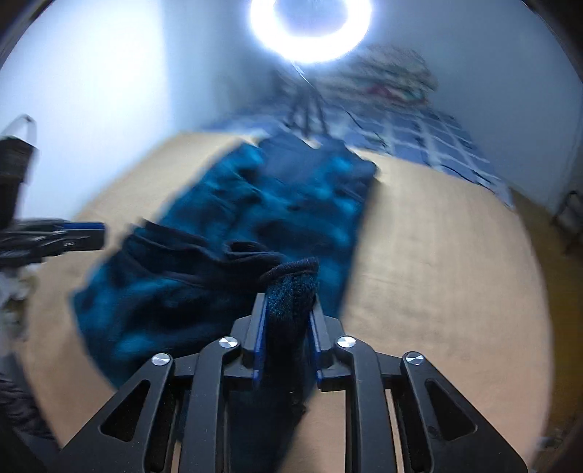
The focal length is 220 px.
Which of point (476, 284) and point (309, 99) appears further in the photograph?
point (309, 99)

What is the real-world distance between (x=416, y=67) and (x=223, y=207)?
0.912 metres

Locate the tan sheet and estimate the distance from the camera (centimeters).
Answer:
[437,262], 24.7 centimeters

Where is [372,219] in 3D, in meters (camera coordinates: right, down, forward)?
(0.124, -0.033, 0.306)

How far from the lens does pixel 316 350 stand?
0.073 meters

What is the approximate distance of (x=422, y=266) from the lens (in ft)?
0.805

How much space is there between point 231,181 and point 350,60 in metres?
0.845

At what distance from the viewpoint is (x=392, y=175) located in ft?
1.241

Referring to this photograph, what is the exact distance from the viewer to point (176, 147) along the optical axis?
53.1cm

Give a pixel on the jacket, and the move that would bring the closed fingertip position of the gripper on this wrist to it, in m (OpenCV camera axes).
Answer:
[262, 207], offset (-0.029, -0.080, 0.155)

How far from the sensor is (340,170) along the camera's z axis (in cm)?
32.0

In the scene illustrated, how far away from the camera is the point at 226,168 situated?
331mm

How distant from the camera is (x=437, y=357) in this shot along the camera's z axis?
0.168 meters

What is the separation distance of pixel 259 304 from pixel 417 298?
199 mm

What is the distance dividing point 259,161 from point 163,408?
0.370 metres

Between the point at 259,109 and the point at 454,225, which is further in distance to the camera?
the point at 259,109

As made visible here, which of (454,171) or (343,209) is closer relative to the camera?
(343,209)

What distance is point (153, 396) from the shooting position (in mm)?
46

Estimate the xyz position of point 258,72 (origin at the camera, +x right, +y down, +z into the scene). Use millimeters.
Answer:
(-122, -784, 836)
